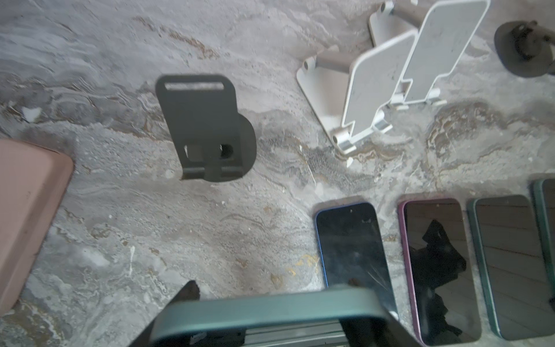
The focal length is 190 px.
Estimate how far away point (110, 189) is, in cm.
22.3
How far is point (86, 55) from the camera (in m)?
0.25
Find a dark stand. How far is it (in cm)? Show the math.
Pixel: (204, 126)
Edge pixels: (171, 136), (241, 114)
Span in pixels = √((241 − 171)² + (136 − 114)²) = 73 px
Actual span ≈ 6.0 cm
Distance from the camera = focal length × actual span / span in pixels = 190 × 6.0 / 73 = 15.6 cm
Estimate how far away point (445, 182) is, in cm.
24.2
